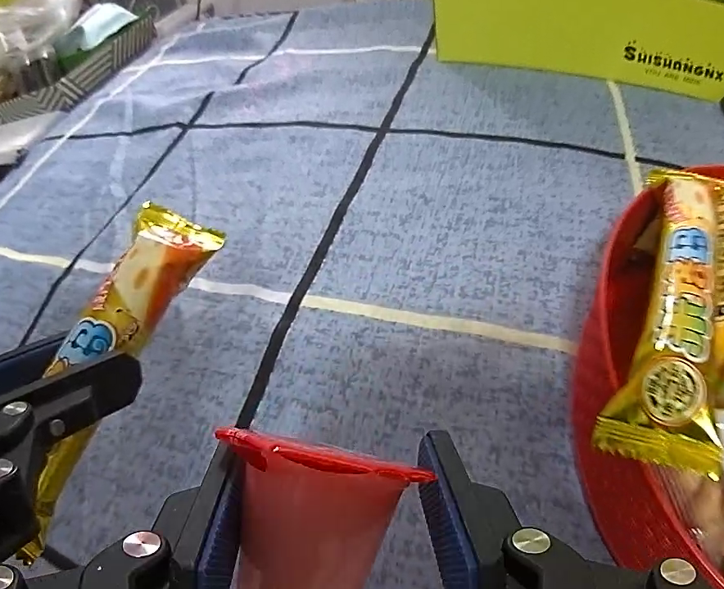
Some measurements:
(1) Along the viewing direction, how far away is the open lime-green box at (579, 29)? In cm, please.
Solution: 33.2 cm from the camera.
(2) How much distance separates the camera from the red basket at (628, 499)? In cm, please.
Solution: About 12.2 cm from the camera.
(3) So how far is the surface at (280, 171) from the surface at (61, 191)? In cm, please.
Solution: ~19.2 cm
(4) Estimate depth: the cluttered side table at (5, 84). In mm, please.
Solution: Roughly 505 mm from the viewpoint.
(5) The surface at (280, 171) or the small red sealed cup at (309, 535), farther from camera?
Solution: The surface at (280, 171) is further.
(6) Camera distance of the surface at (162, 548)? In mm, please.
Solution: The camera is 71 mm from the surface at (162, 548).
